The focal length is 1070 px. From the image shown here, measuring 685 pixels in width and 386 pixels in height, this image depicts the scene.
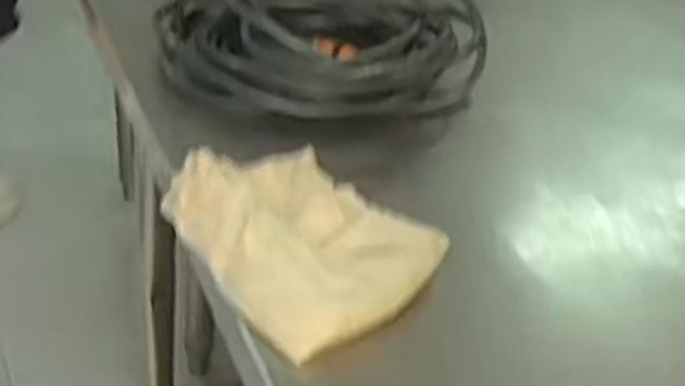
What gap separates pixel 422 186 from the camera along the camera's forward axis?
0.911m

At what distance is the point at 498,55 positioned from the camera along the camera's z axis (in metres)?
1.225

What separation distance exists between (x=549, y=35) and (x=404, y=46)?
1.155 ft

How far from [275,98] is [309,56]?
4.4cm

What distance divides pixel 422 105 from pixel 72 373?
3.428 ft

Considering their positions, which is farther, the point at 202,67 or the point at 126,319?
the point at 126,319

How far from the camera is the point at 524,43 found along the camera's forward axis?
1.229 m

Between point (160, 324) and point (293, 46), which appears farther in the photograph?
point (160, 324)

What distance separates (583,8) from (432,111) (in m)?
0.400

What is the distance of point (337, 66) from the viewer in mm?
865

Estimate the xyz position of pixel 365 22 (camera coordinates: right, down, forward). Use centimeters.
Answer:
(2.2, -16.4, 102.3)

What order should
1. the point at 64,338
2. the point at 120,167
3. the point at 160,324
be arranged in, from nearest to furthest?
the point at 160,324 < the point at 64,338 < the point at 120,167

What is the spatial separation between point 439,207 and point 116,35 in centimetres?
32.4

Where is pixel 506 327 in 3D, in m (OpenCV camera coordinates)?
(0.164, 0.134, 1.073)

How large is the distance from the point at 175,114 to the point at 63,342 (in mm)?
1080

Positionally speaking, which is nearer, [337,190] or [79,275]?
[337,190]

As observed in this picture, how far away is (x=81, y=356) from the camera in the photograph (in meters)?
1.848

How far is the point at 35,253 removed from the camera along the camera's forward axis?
1.982m

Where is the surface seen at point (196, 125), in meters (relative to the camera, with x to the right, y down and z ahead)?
(-0.118, -0.055, 0.874)

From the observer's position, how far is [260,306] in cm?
67.1

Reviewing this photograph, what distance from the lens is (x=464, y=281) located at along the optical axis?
1.020m

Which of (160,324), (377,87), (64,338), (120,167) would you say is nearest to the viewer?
(377,87)

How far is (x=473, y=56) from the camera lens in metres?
0.929
